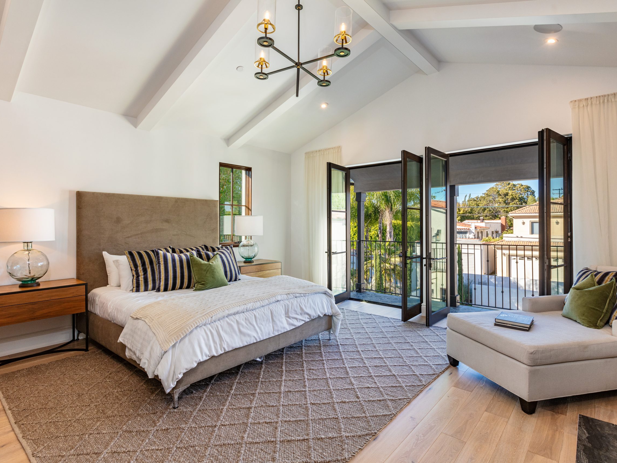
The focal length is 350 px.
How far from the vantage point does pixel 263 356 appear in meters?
3.12

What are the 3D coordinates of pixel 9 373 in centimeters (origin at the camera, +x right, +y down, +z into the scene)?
(-246, 117, 284)

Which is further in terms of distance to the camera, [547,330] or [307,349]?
[307,349]

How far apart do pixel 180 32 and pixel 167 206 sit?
2013 millimetres

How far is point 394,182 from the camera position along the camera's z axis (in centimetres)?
532

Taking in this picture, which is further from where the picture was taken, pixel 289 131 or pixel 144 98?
pixel 289 131

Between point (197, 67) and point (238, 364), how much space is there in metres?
2.69

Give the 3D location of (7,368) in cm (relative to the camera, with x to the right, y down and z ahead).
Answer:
(-258, 117, 296)

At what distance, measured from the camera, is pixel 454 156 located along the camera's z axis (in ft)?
15.1

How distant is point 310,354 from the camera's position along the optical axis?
3.23 meters

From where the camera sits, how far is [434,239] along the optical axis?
4567mm

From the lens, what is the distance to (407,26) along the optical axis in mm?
3230

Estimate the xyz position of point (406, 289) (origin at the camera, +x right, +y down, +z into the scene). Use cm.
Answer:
(122, 72, 431)

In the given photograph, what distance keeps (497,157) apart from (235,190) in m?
3.65

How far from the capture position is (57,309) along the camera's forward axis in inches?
123

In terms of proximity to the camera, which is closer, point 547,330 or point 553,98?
point 547,330

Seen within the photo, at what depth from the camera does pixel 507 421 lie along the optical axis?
7.00ft

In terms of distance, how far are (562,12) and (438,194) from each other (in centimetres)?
226

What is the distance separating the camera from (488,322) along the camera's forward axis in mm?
2702

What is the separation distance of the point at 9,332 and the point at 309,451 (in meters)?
3.18

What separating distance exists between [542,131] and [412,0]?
5.52 ft

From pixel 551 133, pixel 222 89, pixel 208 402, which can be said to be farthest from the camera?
pixel 222 89

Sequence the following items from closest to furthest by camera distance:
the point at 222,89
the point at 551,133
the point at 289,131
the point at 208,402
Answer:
the point at 208,402, the point at 551,133, the point at 222,89, the point at 289,131
